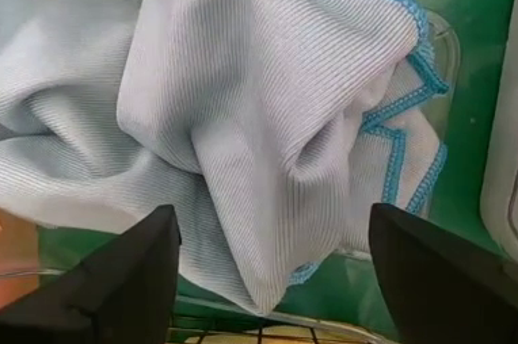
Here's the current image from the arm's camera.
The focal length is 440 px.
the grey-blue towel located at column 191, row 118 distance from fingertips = 7 cm
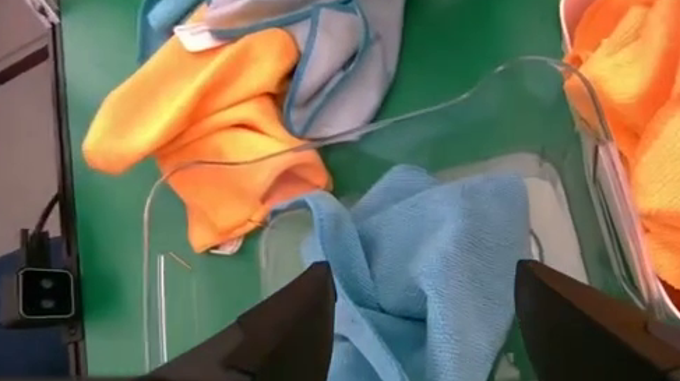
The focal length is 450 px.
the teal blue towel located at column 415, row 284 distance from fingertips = 12 cm
